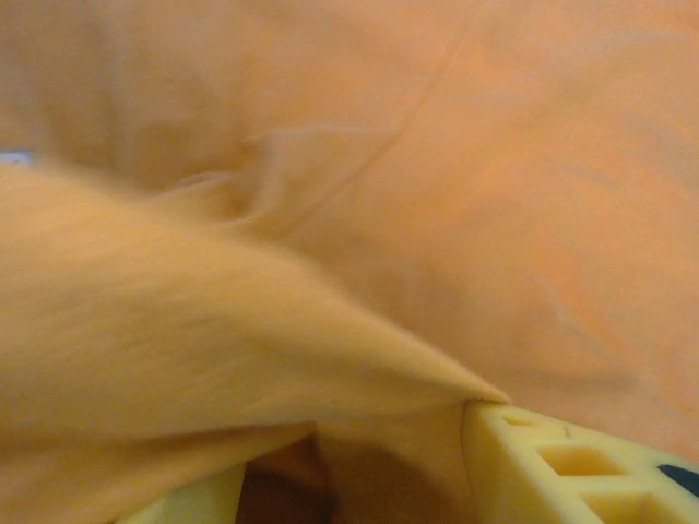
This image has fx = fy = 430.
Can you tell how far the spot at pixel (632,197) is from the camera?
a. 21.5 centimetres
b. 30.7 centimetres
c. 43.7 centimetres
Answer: a. 21.5 centimetres
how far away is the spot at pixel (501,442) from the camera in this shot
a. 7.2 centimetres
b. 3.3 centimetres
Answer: a. 7.2 centimetres
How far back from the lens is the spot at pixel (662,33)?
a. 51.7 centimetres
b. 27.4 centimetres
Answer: b. 27.4 centimetres
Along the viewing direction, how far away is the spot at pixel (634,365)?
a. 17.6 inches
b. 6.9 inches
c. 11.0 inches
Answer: b. 6.9 inches
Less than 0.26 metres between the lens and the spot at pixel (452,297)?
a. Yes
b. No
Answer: a. Yes
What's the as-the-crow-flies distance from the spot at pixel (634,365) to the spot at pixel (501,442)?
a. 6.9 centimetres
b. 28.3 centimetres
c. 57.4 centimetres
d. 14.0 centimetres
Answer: d. 14.0 centimetres
